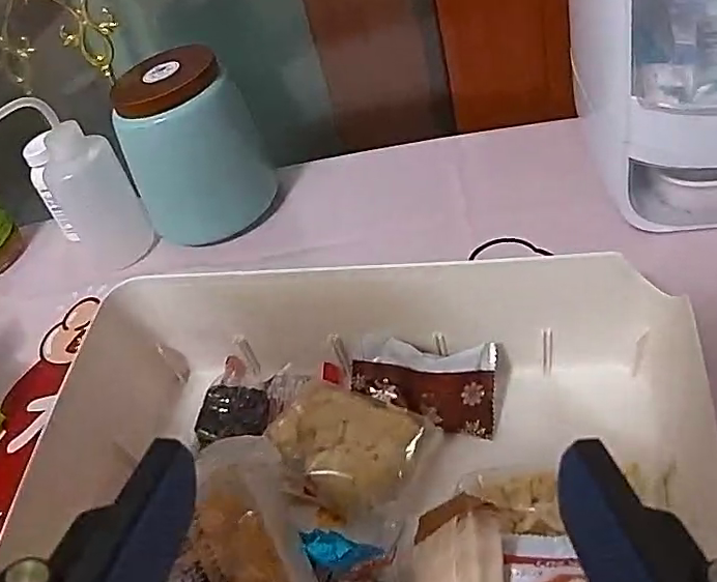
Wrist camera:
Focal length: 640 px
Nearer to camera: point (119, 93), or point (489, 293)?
point (489, 293)
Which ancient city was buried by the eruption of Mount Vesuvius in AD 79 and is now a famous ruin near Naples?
Pompeii
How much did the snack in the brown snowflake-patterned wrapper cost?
I can't tell what it cost from the photo.
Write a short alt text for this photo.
A gripper reaches over a white tray of wrapped snacks on a pale table.
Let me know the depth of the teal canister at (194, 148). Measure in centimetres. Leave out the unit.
44.6
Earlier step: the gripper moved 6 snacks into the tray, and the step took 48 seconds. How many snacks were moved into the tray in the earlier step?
6 snacks
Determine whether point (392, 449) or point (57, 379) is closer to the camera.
point (392, 449)
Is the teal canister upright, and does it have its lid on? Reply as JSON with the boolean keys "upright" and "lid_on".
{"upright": true, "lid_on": true}
